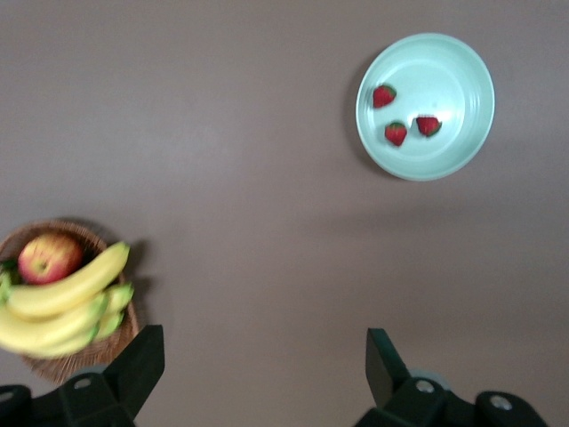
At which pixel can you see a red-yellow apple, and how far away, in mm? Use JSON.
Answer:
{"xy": [49, 258], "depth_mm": 478}

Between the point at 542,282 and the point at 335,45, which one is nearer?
the point at 335,45

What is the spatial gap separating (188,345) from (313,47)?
1.672 feet

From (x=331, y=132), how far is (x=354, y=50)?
4.77 inches

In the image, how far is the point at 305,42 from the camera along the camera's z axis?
0.492 meters

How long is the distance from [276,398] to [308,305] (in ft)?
0.595

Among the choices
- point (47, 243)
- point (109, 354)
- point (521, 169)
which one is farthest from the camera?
point (109, 354)

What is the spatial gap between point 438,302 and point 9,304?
0.642m

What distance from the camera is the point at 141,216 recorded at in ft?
1.757

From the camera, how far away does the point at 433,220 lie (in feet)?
1.775

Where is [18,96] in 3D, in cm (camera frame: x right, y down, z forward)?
(-39.4, -17.7, 50.1)

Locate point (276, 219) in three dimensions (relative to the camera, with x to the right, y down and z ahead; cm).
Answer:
(-1.8, 0.3, 53.8)

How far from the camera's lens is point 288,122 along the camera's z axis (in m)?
0.512

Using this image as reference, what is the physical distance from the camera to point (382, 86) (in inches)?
18.72

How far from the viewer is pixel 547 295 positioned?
22.24 inches

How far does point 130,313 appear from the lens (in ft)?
1.745

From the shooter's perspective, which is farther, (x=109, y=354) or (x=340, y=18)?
(x=109, y=354)

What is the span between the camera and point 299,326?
0.571 m
